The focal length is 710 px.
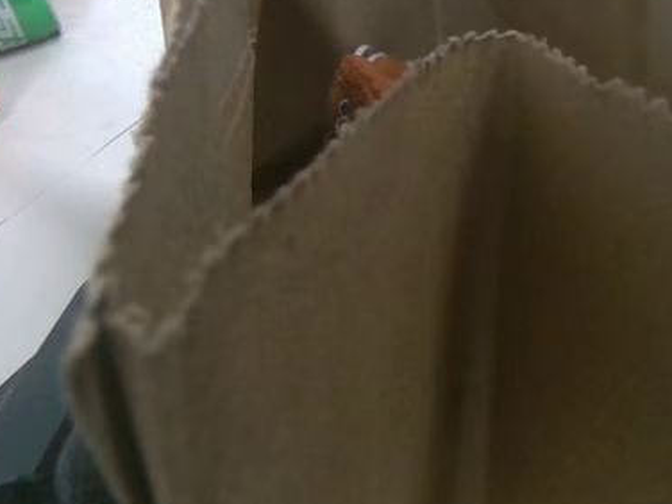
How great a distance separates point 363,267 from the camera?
2.31 inches

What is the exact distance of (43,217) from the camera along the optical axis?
11.25 inches

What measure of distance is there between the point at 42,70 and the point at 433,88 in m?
0.379

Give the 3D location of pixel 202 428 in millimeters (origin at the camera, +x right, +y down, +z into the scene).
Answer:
(-9, 12, 50)

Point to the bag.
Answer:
[562,378]

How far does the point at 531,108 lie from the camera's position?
0.060 m

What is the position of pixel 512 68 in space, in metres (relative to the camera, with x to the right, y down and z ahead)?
(0.015, -0.016, 0.060)

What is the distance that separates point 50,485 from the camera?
58mm

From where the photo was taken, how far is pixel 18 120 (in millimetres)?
349

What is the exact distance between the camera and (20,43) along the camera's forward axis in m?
0.408

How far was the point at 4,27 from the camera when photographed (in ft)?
1.306

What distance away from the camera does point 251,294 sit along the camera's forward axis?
0.167ft

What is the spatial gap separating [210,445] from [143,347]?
1.1 centimetres
